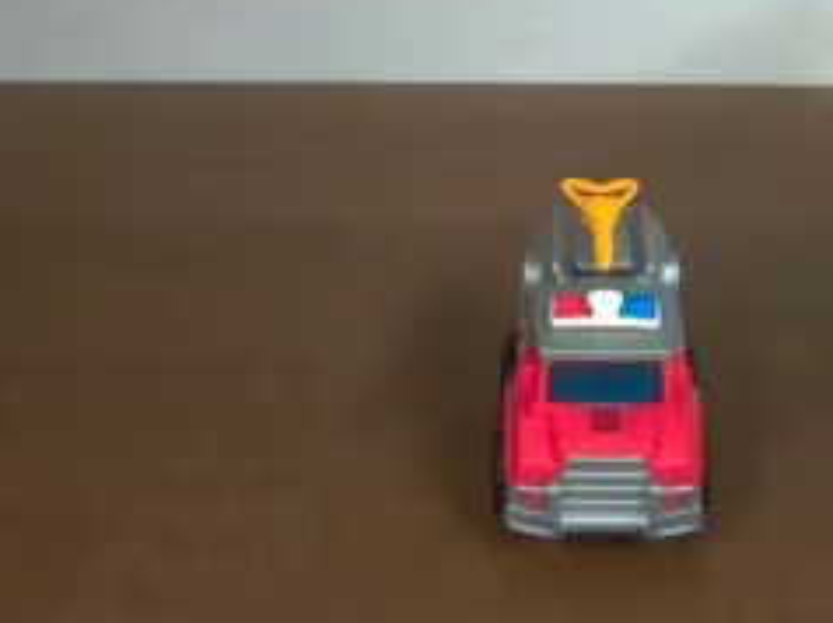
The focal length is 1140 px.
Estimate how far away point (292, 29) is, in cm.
61.9
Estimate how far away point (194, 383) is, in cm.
40.9
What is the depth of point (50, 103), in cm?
61.2
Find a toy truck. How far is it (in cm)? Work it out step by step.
Pixel: (603, 449)
Endpoints: (602, 183), (602, 533)
Size in the image = 533 − 183 = 350 px
Real size ≈ 10.7 cm
Depth = focal length × real size / size in the image = 1140 × 10.7 / 350 = 34.9 cm
